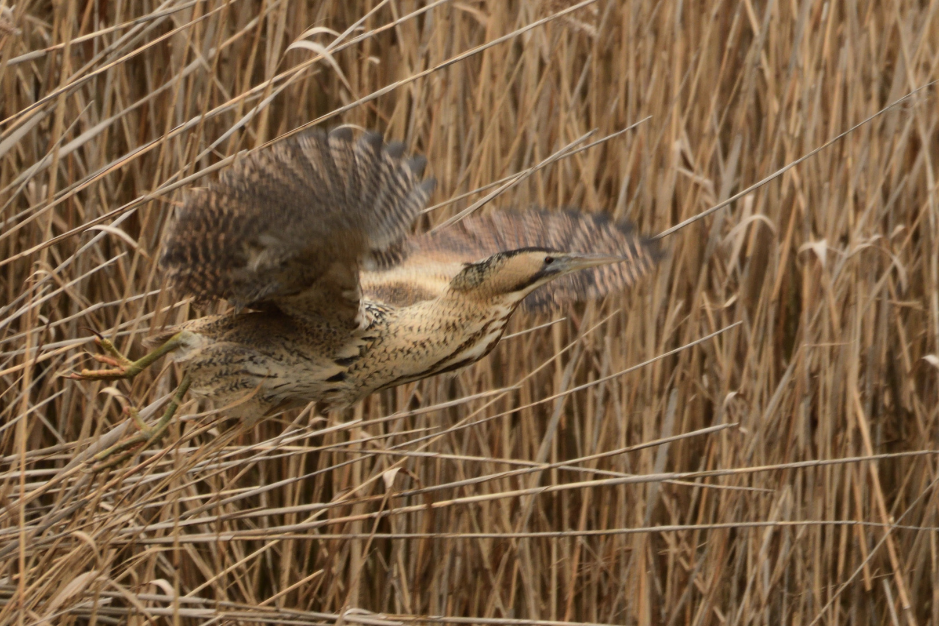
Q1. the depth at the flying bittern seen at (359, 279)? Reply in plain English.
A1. The flying bittern seen at (359, 279) has a depth from the camera of 162.5 centimeters.

